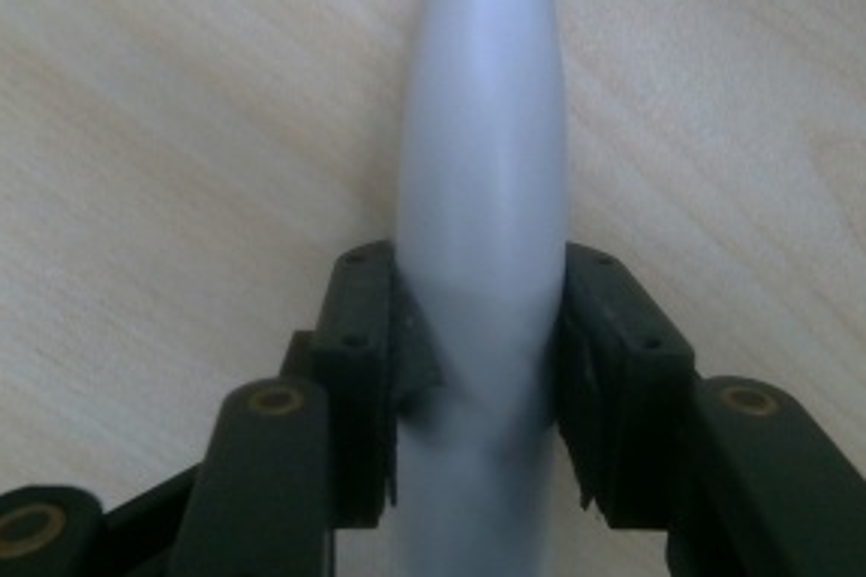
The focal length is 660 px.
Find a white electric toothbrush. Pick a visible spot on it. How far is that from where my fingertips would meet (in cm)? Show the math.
Where the fingertips would meet: pixel (462, 287), depth ≈ 11.2 cm
White electric toothbrush: pixel (479, 235), depth ≈ 8.3 cm
Forward = object depth − fingertip depth = 8.3 − 11.2 = -2.9 cm
Right of the fingertips ≈ 0.0 cm
Down from the fingertips ≈ -0.8 cm
Total distance = √(forward² + right² + down²) = √((-2.9)² + 0.0² + (-0.8)²) = 3.0 cm
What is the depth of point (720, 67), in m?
0.111
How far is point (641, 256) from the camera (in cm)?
11.7
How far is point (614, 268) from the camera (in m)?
0.090
